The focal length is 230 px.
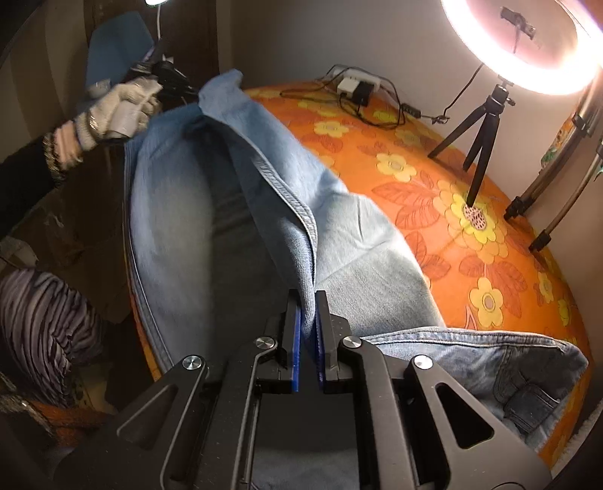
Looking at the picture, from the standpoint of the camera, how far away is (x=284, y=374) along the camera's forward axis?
0.07 metres

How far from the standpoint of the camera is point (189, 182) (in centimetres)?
27.2

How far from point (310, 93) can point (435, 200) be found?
0.40 meters

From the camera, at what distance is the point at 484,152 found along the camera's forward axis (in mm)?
248

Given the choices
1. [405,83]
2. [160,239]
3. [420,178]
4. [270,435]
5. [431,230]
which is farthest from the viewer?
[405,83]

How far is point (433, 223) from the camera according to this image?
0.28 m

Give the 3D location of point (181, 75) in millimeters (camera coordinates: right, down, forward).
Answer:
(-191, -259, 257)

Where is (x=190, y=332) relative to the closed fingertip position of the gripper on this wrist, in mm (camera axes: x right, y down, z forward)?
(-99, 44, 45)

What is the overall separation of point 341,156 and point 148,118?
0.32 meters

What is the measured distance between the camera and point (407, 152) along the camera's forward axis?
37.3cm

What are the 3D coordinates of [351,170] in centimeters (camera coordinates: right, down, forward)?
(7.2, -10.6, 33.3)

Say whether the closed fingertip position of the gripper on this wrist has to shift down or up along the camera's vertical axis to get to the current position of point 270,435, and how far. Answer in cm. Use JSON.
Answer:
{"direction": "down", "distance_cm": 11.4}

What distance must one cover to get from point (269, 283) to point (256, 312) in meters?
0.03

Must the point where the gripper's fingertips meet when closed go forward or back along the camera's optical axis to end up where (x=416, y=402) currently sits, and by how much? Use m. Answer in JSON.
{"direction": "back", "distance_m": 0.077}

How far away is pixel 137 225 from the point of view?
22.8 cm

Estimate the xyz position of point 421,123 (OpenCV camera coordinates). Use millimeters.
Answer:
(277, -274, 445)

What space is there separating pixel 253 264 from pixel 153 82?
0.31m

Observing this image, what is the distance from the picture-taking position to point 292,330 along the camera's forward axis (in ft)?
0.28

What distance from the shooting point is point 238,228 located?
0.764 feet

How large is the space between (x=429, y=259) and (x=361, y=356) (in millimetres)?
227

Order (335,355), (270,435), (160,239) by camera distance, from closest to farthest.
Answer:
(335,355) < (270,435) < (160,239)

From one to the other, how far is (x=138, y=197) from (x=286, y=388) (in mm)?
307

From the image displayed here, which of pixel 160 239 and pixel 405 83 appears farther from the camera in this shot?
pixel 405 83

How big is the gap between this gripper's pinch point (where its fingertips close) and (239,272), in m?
0.10

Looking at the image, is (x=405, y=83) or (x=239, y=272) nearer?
(x=239, y=272)

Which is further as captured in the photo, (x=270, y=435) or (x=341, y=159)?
(x=341, y=159)

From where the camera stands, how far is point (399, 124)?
430 millimetres
